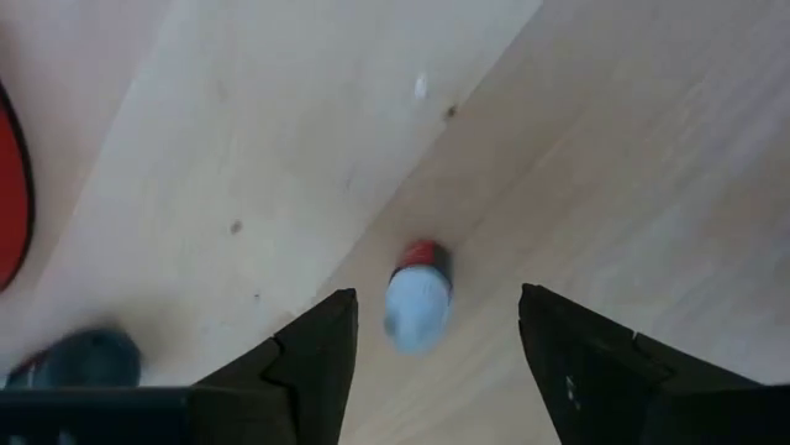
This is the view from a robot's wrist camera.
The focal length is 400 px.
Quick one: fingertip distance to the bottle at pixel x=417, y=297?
approximately 0.2 in

